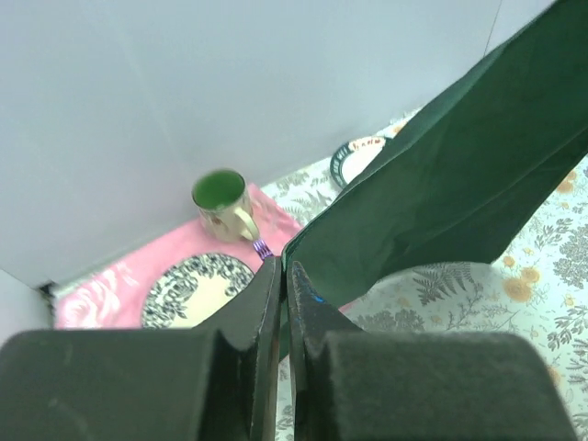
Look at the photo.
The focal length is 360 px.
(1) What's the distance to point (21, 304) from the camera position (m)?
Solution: 0.655 meters
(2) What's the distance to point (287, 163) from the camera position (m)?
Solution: 0.840 meters
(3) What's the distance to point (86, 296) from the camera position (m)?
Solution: 0.680 meters
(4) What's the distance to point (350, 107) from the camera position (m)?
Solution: 0.824 meters
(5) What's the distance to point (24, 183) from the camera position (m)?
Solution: 0.582 meters
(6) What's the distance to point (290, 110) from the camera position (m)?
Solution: 0.748 meters
